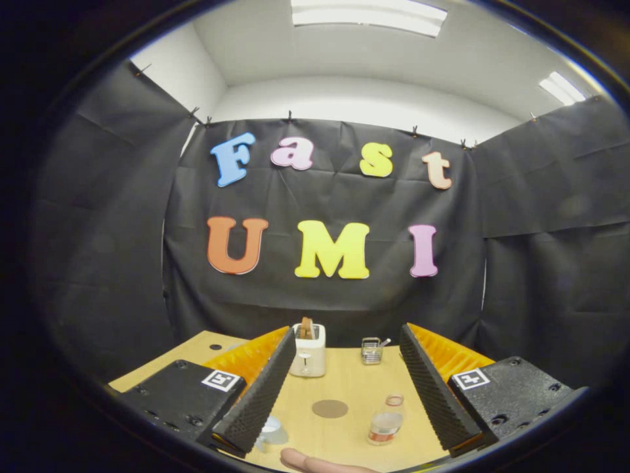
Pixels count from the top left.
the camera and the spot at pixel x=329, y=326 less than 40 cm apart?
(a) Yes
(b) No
(b) No
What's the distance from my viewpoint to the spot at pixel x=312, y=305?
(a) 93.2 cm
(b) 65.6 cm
(a) 93.2 cm
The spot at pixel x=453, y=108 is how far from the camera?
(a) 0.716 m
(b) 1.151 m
(b) 1.151 m
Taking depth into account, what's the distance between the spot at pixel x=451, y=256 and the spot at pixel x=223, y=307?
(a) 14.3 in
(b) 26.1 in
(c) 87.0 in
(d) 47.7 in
(d) 47.7 in
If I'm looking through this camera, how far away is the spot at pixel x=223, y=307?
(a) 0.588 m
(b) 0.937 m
(b) 0.937 m
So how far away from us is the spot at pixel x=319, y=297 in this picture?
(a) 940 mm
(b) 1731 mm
(a) 940 mm
